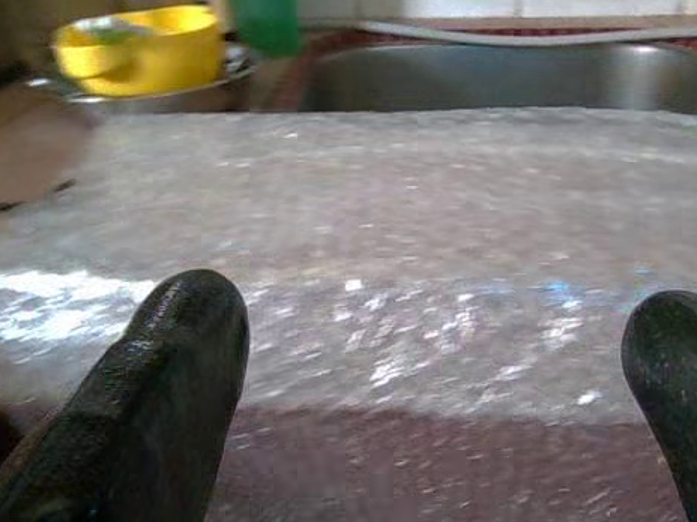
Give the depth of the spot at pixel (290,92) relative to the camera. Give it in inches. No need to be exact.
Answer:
21 inches
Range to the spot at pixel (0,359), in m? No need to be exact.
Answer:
0.27 meters
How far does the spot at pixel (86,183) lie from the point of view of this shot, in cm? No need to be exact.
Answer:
33 centimeters
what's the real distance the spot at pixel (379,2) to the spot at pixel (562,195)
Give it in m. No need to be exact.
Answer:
0.53 meters
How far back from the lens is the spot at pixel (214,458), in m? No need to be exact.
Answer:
0.09 meters
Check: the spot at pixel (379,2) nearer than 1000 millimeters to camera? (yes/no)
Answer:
Yes
